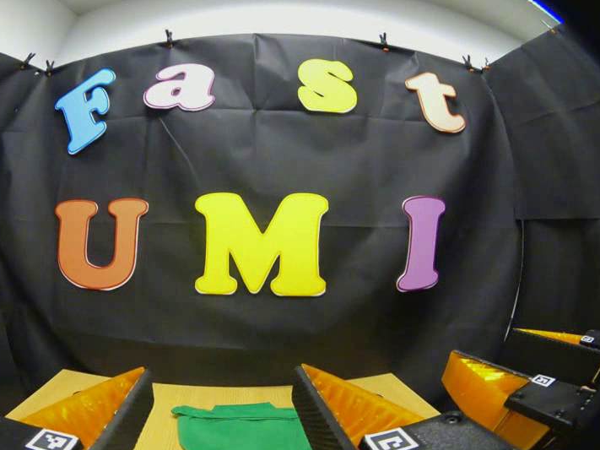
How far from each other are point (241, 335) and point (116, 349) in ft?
1.243

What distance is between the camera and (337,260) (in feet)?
2.368

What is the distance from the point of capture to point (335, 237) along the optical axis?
28.36 inches

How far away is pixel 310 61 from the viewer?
0.748 metres

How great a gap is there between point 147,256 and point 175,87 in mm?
571

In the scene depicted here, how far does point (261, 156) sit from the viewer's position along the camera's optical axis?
2.263ft

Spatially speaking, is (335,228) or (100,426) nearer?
(100,426)

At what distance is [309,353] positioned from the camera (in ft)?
2.296

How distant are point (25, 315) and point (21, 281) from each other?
0.443 feet

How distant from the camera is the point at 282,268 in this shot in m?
0.679

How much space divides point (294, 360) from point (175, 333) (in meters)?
0.355

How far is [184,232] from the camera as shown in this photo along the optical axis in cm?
63.2

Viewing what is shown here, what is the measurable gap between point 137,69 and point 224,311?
0.906 meters

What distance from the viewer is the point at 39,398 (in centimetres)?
29.2

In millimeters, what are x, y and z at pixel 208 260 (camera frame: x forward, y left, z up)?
(639, 226, -100)

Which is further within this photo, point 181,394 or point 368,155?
point 368,155

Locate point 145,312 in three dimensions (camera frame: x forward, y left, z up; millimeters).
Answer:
(589, 398, -262)

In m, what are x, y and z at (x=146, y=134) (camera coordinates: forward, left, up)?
(0.628, 0.405, 0.302)

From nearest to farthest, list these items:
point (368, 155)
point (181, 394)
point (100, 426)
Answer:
1. point (100, 426)
2. point (181, 394)
3. point (368, 155)

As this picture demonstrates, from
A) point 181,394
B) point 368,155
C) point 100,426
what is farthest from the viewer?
point 368,155

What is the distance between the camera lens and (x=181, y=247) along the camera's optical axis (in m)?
0.628

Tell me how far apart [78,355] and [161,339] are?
12.25 inches
